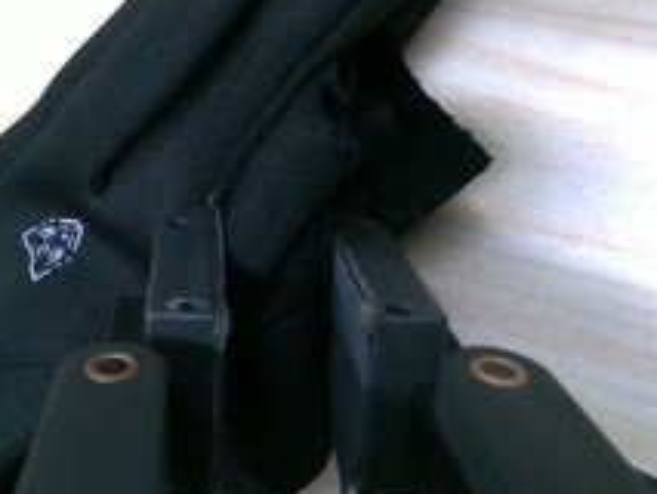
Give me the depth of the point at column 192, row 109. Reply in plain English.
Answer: Approximately 9.7 cm.
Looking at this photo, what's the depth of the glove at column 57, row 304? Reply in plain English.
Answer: Estimated at 10.9 cm.
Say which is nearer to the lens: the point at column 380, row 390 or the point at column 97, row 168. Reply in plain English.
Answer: I'd say the point at column 380, row 390.
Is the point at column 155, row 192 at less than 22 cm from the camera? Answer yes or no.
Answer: yes
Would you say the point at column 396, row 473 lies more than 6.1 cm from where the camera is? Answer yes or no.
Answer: yes
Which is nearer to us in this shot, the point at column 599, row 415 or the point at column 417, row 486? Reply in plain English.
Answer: The point at column 417, row 486 is nearer.
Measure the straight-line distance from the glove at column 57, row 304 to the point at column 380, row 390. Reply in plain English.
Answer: 6.1 cm
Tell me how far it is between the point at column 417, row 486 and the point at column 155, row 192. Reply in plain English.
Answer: That's roughly 5.5 cm.
